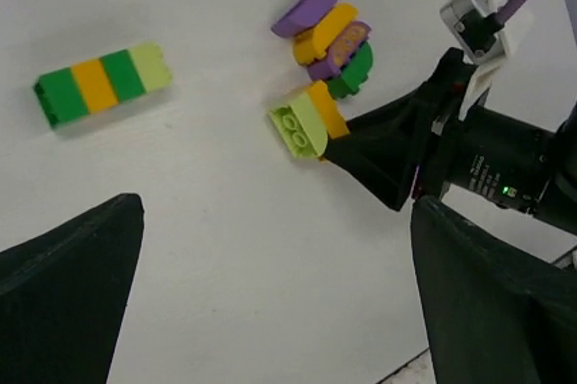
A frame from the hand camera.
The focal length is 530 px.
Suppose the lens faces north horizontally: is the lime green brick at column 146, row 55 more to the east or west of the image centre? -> West.
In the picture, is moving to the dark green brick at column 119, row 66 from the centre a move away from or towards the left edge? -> Towards.
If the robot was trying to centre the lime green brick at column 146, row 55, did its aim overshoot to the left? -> No.
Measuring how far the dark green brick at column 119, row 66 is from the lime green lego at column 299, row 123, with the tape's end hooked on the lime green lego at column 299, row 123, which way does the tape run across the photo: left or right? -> Left.
